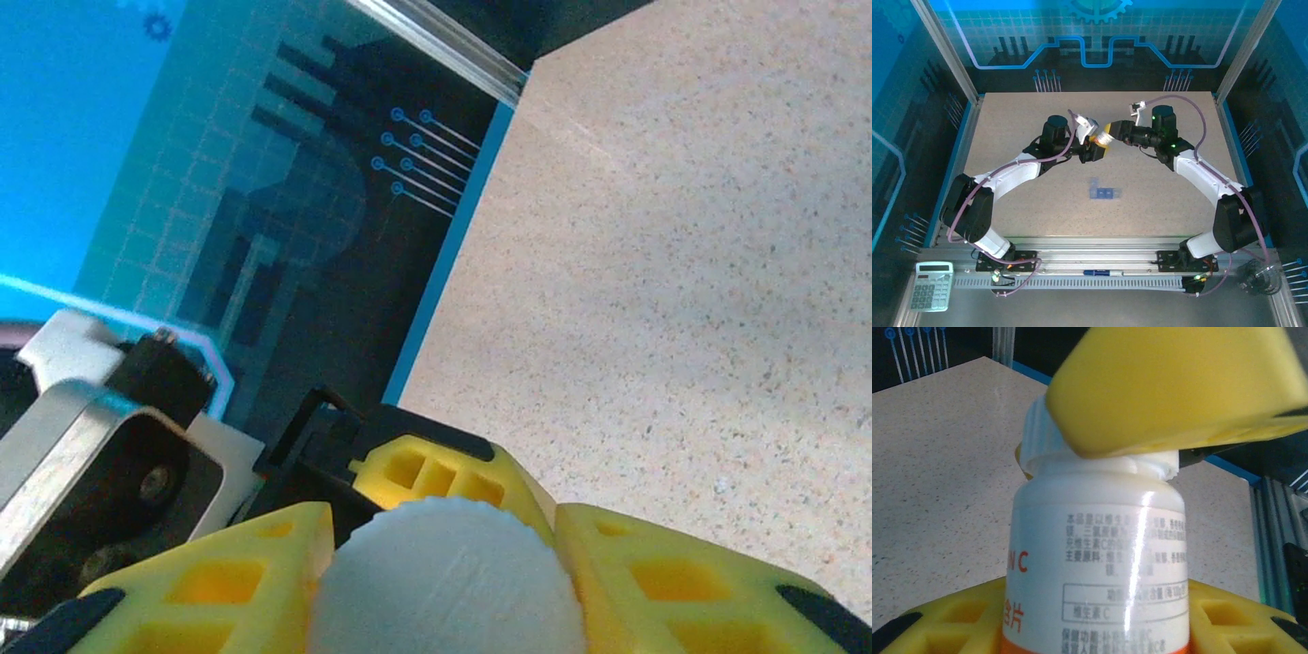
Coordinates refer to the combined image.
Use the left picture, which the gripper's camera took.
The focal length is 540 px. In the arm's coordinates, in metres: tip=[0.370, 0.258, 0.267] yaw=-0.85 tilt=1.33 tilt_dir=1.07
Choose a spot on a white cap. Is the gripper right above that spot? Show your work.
White cap: pixel (443, 579)
Where the gripper would land: (446, 530)
Gap right in the picture ≈ 0.012 m
Gap up in the picture ≈ -0.012 m
Picture right, in the arm's axes = (cos(yaw), sin(yaw)) = (cos(-0.85), sin(-0.85)) = (0.660, -0.751)
Picture up, in the arm's axes = (-sin(yaw), cos(yaw)) = (0.751, 0.660)
Move = gap right × picture right + gap up × picture up = 0.012 × (0.660, -0.751) + (-0.012) × (0.751, 0.660) = (-0.001, -0.017) m
Goal = tip + move = (0.370, 0.258) + (-0.001, -0.017) = (0.369, 0.241) m
Distance to move = √((-0.001)² + (-0.017)²) = 0.017 m
Lined up (within 0.02 m)? 0.017 < 0.02, so yes
